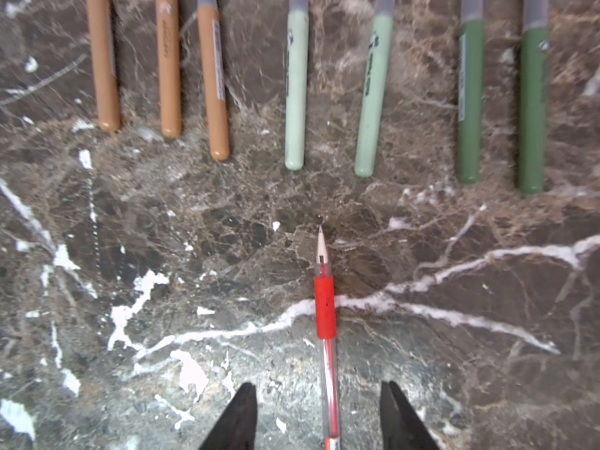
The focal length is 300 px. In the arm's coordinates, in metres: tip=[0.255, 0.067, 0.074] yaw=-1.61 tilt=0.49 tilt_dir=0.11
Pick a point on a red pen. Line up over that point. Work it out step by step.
Red pen: at (323, 282)
Spot straight below the gripper: (334, 311)
Offset right in the image: about -0.006 m
Offset up in the image: about 0.014 m
Image right, in the arm's axes = (cos(yaw), sin(yaw)) = (cos(-1.61), sin(-1.61)) = (-0.039, -0.999)
Image up, in the arm's axes = (-sin(yaw), cos(yaw)) = (0.999, -0.039)
Move = offset right * image right + offset up * image up = -0.006 * (-0.039, -0.999) + 0.014 * (0.999, -0.039) = (0.014, 0.005) m
New position = tip + move = (0.255, 0.067) + (0.014, 0.005) = (0.269, 0.072) m
Length of the move = sqrt(0.014^2 + 0.005^2) = 0.015 m
Lined up before the move (within 0.02 m)? 0.015 < 0.02, so yes
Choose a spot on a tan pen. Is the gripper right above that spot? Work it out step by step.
Tan pen: at (95, 28)
Spot straight below the gripper: (334, 311)
Offset right in the image: about -0.140 m
Offset up in the image: about 0.147 m
Image right, in the arm's axes = (cos(yaw), sin(yaw)) = (cos(-1.61), sin(-1.61)) = (-0.039, -0.999)
Image up, in the arm's axes = (-sin(yaw), cos(yaw)) = (0.999, -0.039)
Move = offset right * image right + offset up * image up = -0.140 * (-0.039, -0.999) + 0.147 * (0.999, -0.039) = (0.152, 0.134) m
New position = tip + move = (0.255, 0.067) + (0.152, 0.134) = (0.407, 0.201) m
Length of the move = sqrt(0.152^2 + 0.134^2) = 0.203 m
Lined up (within 0.02 m)? 0.203 >= 0.02, so no
